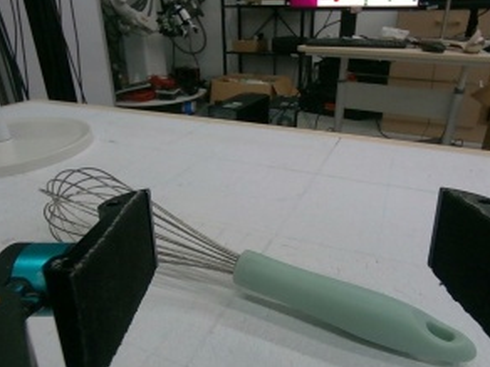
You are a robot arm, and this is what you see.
Tapping the mint-green handle on its right edge sends it which way, toward the centre or away from the centre of the image?
Answer:
toward the centre
After a left-right mirror of this image, would the mint-green handle sit in the left or right half?
Answer:
left
